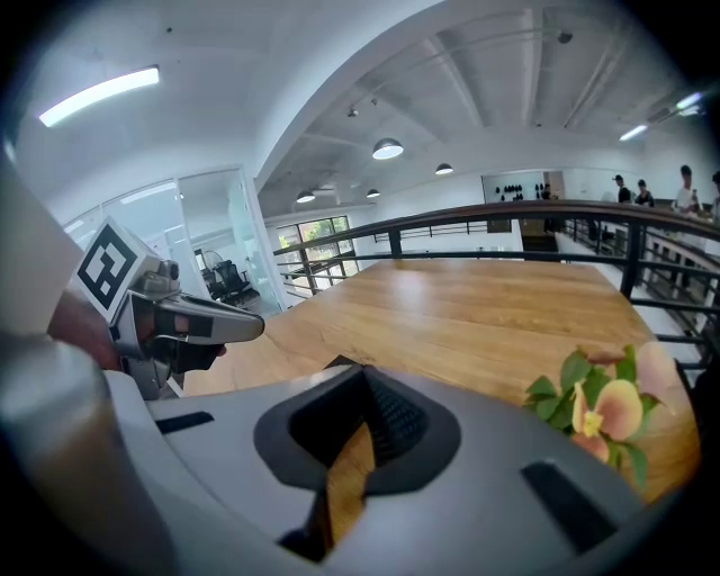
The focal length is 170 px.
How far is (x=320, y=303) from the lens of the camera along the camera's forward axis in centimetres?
57.0

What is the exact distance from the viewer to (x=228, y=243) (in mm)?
3281

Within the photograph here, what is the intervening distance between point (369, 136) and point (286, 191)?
2.68 m

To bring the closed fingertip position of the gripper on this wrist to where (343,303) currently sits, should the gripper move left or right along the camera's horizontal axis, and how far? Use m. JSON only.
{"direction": "left", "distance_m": 0.053}

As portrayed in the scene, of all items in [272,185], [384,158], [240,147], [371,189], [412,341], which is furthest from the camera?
[371,189]

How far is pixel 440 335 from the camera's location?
29.5 centimetres

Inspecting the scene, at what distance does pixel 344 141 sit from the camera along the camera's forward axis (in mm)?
3303

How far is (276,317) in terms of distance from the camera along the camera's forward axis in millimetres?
534

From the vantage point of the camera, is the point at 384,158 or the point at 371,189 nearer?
the point at 384,158

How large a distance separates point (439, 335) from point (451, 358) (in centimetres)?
6.0

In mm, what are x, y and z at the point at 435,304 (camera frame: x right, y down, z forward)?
(181, 53, 401)

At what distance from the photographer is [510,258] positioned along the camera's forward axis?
593mm

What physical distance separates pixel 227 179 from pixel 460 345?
315.9cm

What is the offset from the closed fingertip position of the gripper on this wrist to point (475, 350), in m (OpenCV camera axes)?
(0.190, 0.057, 0.131)

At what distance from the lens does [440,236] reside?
5516 millimetres

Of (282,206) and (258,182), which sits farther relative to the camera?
(282,206)

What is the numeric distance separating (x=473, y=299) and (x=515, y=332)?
145 mm

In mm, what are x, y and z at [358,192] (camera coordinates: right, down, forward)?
(-167, -3259, 5704)

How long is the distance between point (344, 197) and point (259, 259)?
3.80 metres

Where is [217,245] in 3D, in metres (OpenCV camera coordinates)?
(-3.283, -0.844, 3.104)

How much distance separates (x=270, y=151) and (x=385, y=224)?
1.76 metres

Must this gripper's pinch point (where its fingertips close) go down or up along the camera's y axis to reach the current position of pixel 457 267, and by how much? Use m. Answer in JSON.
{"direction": "up", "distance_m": 0.114}

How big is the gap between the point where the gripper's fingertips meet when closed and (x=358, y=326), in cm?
28.6

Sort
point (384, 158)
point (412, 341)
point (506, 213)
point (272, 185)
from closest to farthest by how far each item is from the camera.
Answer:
point (412, 341), point (506, 213), point (384, 158), point (272, 185)

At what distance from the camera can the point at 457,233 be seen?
16.664ft

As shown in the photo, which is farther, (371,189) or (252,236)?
(371,189)

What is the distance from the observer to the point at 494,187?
13.549 feet
